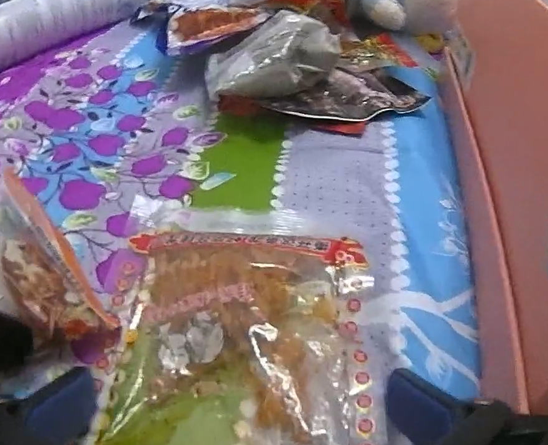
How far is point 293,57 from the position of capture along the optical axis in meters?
0.264

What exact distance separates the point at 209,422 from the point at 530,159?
151 mm

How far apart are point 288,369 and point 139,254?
0.080 metres

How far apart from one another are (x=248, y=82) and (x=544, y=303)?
19.2cm

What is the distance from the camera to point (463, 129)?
0.254m

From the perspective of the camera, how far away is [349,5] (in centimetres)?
38.2

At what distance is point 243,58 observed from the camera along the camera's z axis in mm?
264

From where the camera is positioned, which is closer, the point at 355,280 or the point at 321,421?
the point at 321,421

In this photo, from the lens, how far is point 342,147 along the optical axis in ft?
0.845

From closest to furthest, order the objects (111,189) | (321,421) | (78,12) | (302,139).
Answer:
(321,421) → (111,189) → (302,139) → (78,12)

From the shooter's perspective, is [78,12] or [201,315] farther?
[78,12]

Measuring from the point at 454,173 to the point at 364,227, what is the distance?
0.079 metres

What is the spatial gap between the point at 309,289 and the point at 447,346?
0.059 meters

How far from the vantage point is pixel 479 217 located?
0.202 m

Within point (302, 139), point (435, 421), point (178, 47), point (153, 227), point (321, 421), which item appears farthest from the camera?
point (178, 47)

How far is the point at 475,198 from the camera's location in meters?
0.211

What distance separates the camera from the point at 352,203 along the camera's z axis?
22.1 cm

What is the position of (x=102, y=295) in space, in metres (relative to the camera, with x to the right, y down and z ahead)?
(-0.066, 0.028, 0.170)

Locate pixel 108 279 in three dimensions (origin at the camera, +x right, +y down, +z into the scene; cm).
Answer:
(-6.6, 2.2, 17.7)

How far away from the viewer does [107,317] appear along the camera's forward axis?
0.520 feet

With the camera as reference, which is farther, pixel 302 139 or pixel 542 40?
pixel 302 139

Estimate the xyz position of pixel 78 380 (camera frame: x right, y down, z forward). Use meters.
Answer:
(-0.048, 0.039, 0.103)

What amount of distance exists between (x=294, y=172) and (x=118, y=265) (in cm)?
10.3
